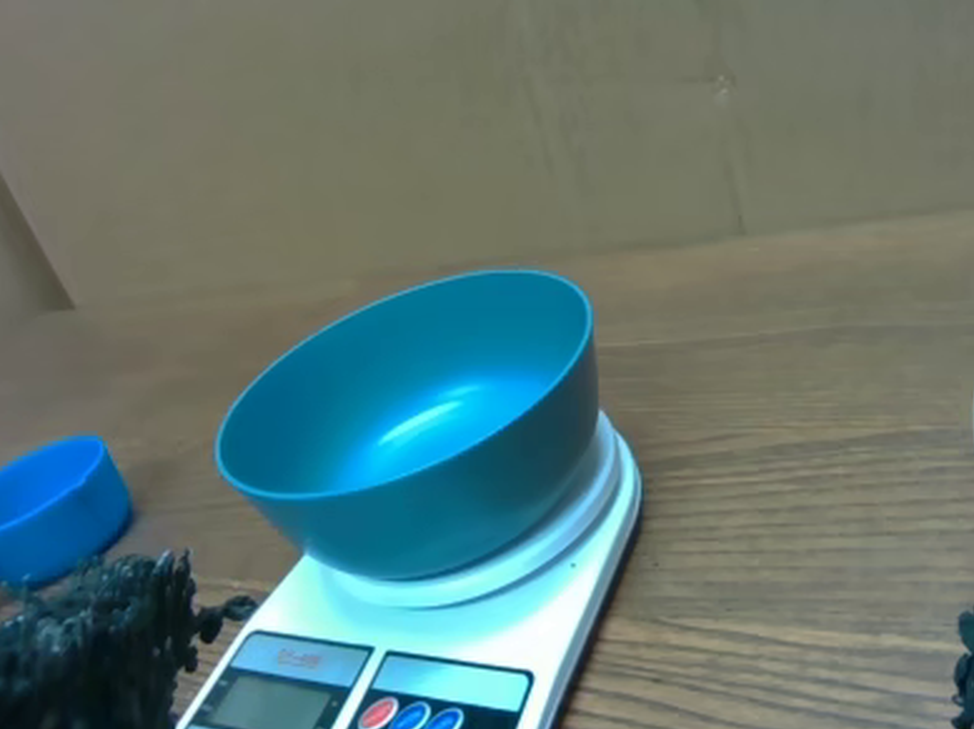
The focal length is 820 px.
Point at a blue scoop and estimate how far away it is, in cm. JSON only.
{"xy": [38, 517], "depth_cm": 44.1}
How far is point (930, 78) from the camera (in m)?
0.55
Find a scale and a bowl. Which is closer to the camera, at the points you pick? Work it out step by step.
Scale: at (374, 667), depth ≈ 31.5 cm
Bowl: at (406, 434), depth ≈ 41.8 cm
Depths: 31.5 < 41.8
Closer: scale
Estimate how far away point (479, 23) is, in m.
0.64
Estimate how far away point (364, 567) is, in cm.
31.1
